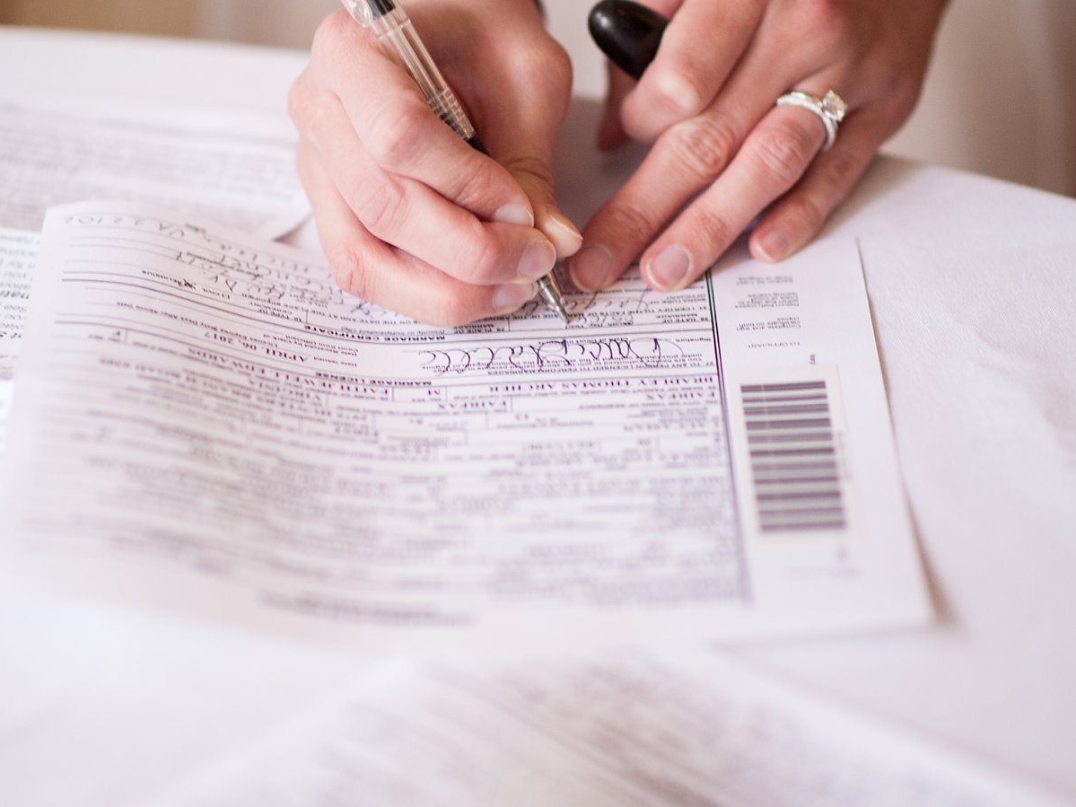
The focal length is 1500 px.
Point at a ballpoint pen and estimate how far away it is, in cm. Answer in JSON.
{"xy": [372, 2], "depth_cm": 38.7}
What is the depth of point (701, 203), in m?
0.412
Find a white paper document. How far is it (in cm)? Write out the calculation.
Pixel: (453, 449)
Opposite edges: (15, 413), (898, 485)
Apparent size = √((898 − 15)² + (485 − 413)²) = 886 px
Physical size ≈ 20.6 cm
Depth = focal length × physical size / apparent size = 1500 × 20.6 / 886 = 34.9 cm
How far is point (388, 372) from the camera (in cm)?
38.0
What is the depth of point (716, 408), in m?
0.365
